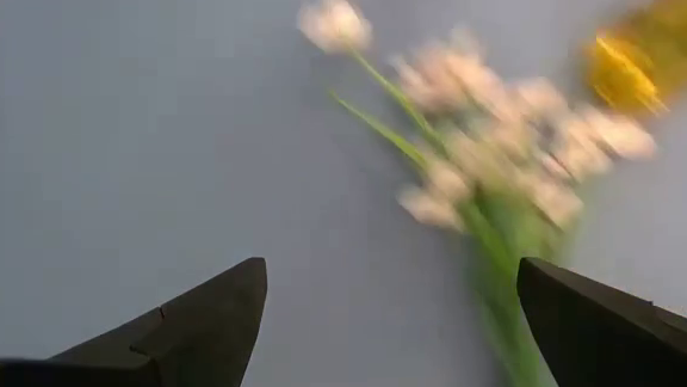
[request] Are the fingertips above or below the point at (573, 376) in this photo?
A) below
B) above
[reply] B
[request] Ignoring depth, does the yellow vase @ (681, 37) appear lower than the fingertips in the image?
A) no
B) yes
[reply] A
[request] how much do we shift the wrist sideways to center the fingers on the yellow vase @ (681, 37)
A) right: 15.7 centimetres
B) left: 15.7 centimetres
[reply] A
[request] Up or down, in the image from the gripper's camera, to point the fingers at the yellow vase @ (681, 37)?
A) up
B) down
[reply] A
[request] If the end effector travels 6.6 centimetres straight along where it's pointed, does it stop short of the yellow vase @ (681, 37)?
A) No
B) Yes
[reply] B
